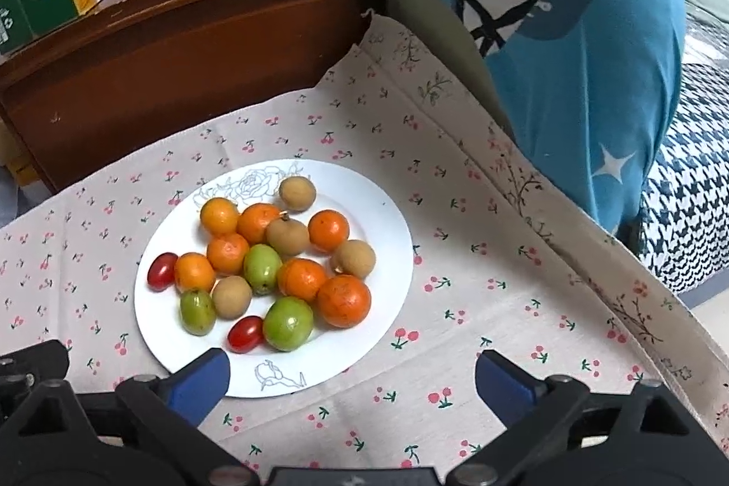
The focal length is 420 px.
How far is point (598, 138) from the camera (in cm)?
18.6
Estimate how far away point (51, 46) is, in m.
0.30
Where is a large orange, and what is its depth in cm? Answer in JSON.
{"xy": [344, 298], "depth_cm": 24.7}
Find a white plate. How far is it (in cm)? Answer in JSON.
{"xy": [262, 373], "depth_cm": 24.3}
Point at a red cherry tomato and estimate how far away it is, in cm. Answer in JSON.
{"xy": [244, 335], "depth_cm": 25.3}
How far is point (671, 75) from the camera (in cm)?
14.8
